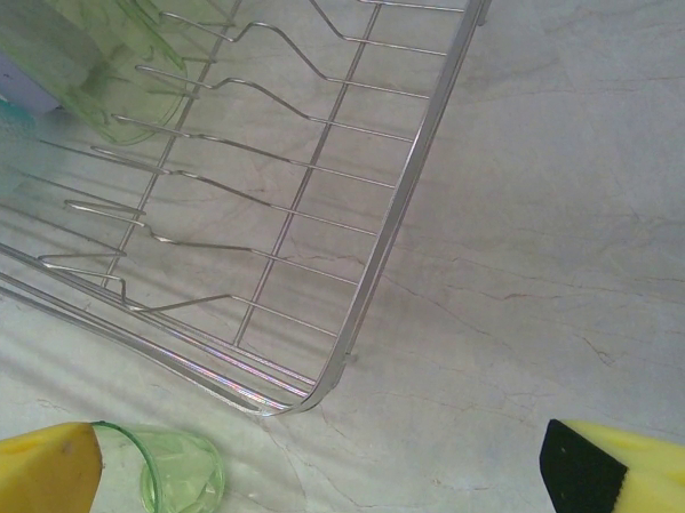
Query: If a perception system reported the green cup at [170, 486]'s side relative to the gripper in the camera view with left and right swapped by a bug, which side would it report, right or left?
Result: Right.
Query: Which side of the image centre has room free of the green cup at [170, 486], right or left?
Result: Right.
